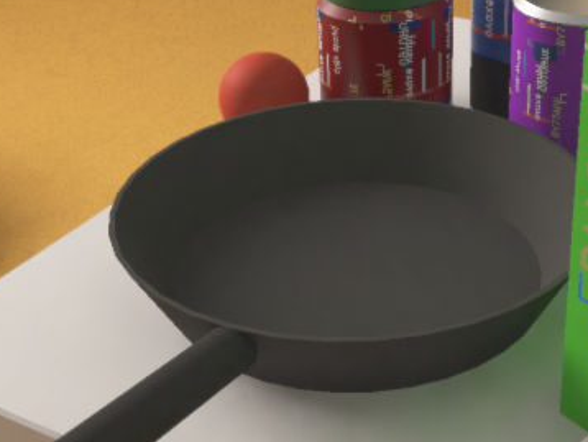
Ranking pixel (339, 145) and pixel (537, 268) by distance from the camera, which comes out farther? Reply in plain English.
Ranking pixel (339, 145) and pixel (537, 268) by depth, the farther comes out as pixel (339, 145).
Q: distance between pixel (457, 255) and the pan near (301, 262)? Reply in plain English.
In the real scene, pixel (457, 255) and the pan near (301, 262) are separated by 8.0 centimeters, point to point.
Would you say pixel (575, 319) or the pan near (301, 262) is farther from the camera? Reply in plain English.
As for pixel (575, 319) and the pan near (301, 262), the farther away is the pan near (301, 262).
